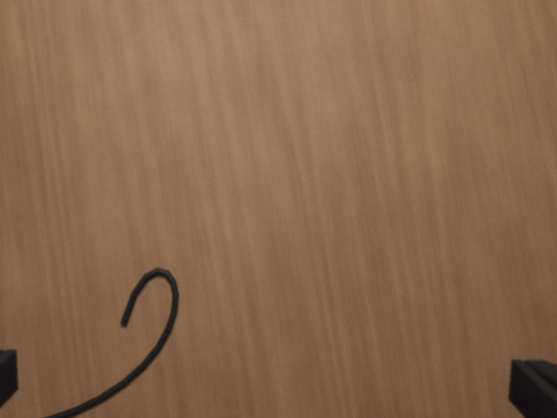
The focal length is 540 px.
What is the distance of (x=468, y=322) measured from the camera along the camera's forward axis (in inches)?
13.47

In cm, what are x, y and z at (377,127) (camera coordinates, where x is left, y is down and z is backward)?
(-6.3, -5.2, -34.5)

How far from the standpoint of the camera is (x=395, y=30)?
13.77 inches

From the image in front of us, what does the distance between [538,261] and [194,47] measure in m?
0.257

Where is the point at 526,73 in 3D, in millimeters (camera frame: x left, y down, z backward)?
(-162, -89, -356)

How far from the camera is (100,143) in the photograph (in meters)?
0.328

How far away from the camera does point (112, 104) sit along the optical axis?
13.00 inches

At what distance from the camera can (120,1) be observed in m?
0.335

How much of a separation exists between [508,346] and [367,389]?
93 mm

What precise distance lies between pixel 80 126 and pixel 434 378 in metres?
0.267

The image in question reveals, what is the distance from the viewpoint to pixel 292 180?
13.28 inches

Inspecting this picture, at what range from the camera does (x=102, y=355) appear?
320mm

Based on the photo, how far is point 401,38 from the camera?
0.350m

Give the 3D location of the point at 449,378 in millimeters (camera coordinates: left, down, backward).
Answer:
(-105, 105, -339)

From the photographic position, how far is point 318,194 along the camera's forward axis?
33.8 centimetres
